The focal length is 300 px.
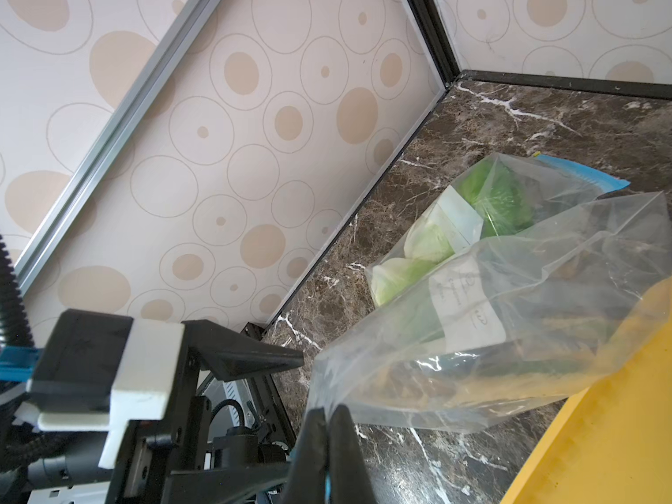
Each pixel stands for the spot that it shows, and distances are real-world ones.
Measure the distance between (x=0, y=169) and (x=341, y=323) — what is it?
0.554m

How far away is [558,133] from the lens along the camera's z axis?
0.461 m

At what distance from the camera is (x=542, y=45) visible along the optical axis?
50.2cm

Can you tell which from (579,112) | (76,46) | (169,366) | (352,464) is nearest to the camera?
(352,464)

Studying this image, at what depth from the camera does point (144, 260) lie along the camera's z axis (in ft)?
1.795

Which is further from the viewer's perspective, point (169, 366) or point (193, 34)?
point (193, 34)

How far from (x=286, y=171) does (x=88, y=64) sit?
1.083ft

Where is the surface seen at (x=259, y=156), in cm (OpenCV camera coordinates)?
(-14.8, -17.2, 57.0)

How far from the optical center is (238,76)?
49.4 centimetres

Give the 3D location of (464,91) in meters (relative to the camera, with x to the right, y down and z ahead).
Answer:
(0.261, -0.306, 0.614)

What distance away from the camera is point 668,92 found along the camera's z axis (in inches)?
15.88

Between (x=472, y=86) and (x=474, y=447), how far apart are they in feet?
1.951

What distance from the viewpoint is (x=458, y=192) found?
406 mm

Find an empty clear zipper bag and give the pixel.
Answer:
(501, 321)

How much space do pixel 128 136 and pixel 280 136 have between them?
0.252 m

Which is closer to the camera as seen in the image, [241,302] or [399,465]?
[399,465]

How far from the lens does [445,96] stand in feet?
2.144

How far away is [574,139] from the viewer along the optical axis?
1.456 feet
